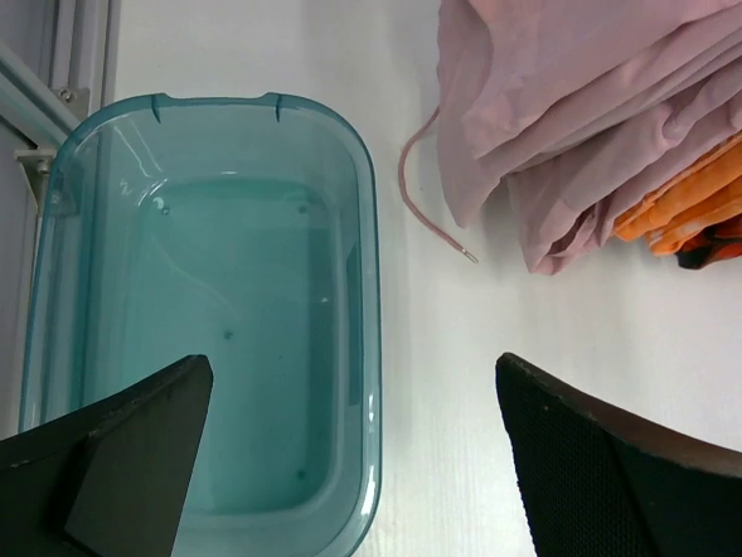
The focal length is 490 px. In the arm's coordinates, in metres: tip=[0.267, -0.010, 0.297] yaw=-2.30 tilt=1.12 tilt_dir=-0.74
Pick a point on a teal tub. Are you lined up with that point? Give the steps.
Teal tub: pixel (125, 164)
Going straight down, the gripper lands at: (346, 405)
Error right in the image: about -0.193 m
Error up in the image: about 0.204 m
Image right, in the arm's axes = (cos(yaw), sin(yaw)) = (cos(-2.30), sin(-2.30)) = (-0.666, -0.746)
Image up, in the arm's axes = (-sin(yaw), cos(yaw)) = (0.746, -0.666)
Move = error right * image right + error up * image up = -0.193 * (-0.666, -0.746) + 0.204 * (0.746, -0.666) = (0.281, 0.008) m
Goal = tip + move = (0.267, -0.010) + (0.281, 0.008) = (0.548, -0.002) m
Length of the move = sqrt(0.281^2 + 0.008^2) = 0.281 m
Lined up (within 0.02 m)? 0.281 >= 0.02, so no
